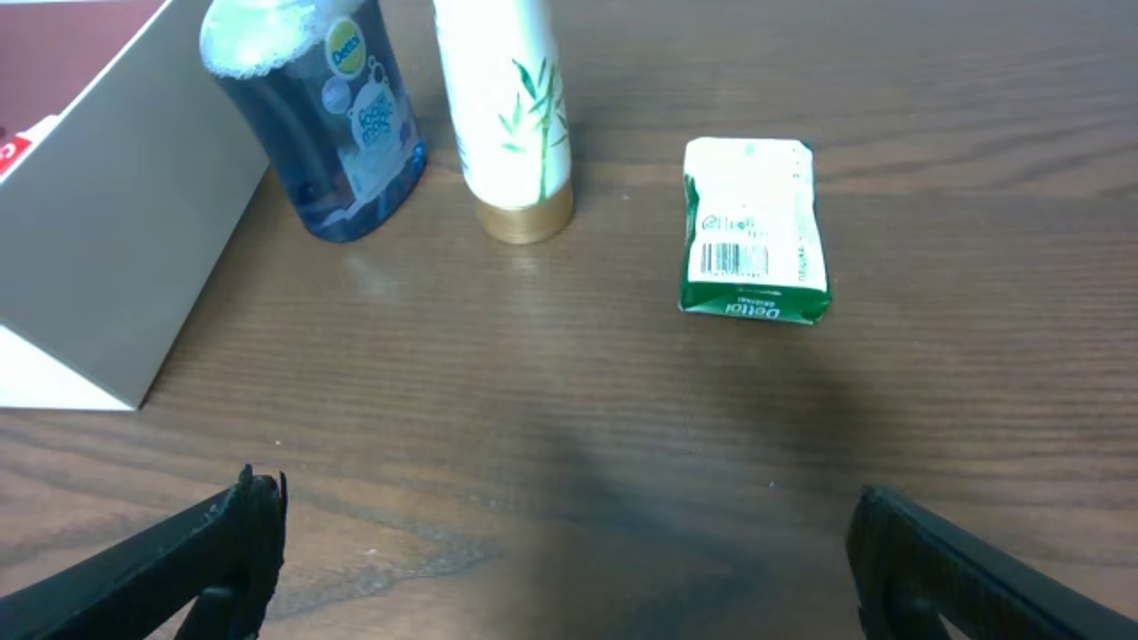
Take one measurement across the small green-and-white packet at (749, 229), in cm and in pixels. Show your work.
True size ≈ 5.2 cm
Edge pixels: (687, 228), (818, 232)
Size in the image = sqrt((818 - 687)^2 + (232 - 228)^2) = 131 px
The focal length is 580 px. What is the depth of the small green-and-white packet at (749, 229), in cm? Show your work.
Distance = focal length * true size / size in the image = 580 * 5.2 / 131 = 23.0 cm
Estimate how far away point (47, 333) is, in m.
0.20
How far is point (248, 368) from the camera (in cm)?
24.4
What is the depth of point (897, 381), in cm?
21.9
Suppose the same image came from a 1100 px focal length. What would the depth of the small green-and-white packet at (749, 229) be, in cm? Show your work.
Distance = focal length * true size / size in the image = 1100 * 5.2 / 131 = 43.7 cm
